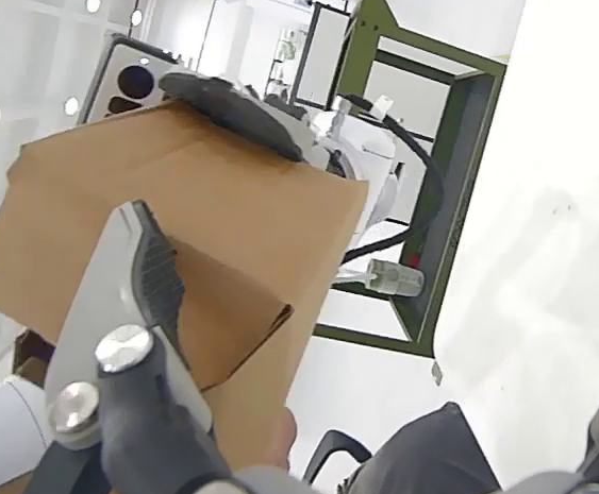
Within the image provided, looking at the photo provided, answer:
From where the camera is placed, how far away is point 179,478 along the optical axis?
7.4 centimetres

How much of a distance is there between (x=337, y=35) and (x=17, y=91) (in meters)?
4.876

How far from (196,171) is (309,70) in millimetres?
1565

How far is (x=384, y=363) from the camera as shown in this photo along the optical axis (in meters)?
2.821

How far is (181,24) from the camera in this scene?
6611mm

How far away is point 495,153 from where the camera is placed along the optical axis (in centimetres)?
58.3

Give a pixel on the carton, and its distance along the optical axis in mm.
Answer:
[203, 187], 161 mm

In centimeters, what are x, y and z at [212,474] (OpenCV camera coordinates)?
(-1.1, 2.9, 7.5)

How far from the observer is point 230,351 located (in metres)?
0.139

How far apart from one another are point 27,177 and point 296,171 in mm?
79

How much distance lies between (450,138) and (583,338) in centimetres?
99.9

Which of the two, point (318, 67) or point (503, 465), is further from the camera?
point (318, 67)

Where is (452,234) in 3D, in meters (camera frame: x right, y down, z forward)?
(0.302, -0.024, 1.039)

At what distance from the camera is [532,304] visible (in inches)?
17.47

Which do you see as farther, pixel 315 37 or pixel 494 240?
pixel 315 37

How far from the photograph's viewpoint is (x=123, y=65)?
0.285 m

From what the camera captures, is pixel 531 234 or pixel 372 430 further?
pixel 372 430

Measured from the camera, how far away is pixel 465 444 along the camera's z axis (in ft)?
1.990
